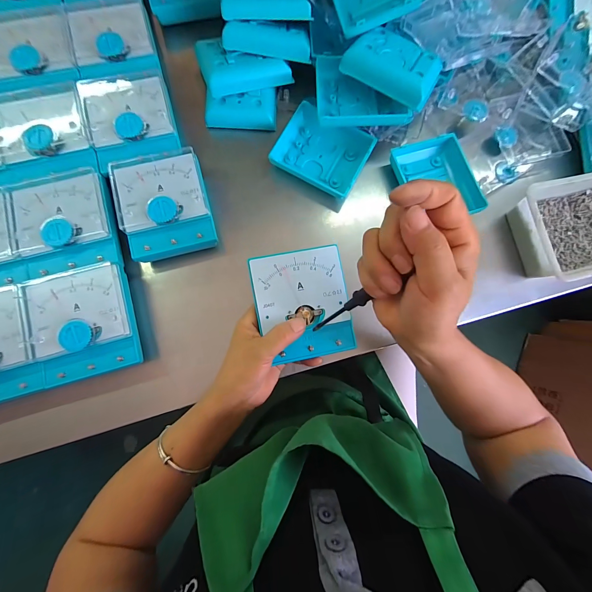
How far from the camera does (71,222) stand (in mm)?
309

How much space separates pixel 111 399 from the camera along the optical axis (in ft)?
2.67

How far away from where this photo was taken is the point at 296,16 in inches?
13.71

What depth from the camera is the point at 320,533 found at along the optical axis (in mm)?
199

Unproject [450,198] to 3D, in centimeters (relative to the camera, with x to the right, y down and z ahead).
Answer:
(9.6, -6.1, 17.4)

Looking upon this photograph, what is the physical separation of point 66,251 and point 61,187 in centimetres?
7.3

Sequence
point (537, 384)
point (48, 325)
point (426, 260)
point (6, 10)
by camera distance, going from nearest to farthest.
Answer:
point (426, 260) < point (48, 325) < point (6, 10) < point (537, 384)

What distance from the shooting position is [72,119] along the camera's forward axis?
32.5 centimetres

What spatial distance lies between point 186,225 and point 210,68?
0.672 ft

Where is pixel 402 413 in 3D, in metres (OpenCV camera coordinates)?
(0.183, 0.202, 0.483)

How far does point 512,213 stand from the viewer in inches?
14.92

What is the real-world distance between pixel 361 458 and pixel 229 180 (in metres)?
0.35

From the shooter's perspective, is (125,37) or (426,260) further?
(125,37)

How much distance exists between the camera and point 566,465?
23.5 centimetres

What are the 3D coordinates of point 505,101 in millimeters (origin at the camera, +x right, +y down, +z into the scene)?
(293, -272, 392)

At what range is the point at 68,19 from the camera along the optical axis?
0.35 m

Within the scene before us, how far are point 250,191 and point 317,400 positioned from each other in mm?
304

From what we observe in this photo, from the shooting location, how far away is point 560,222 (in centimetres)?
36.5

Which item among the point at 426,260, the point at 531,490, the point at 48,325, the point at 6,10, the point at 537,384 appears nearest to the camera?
the point at 426,260

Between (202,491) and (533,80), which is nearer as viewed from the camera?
(202,491)

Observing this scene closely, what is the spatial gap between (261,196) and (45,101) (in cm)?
27.9

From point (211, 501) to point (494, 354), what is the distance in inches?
51.31

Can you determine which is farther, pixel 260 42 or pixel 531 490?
pixel 260 42
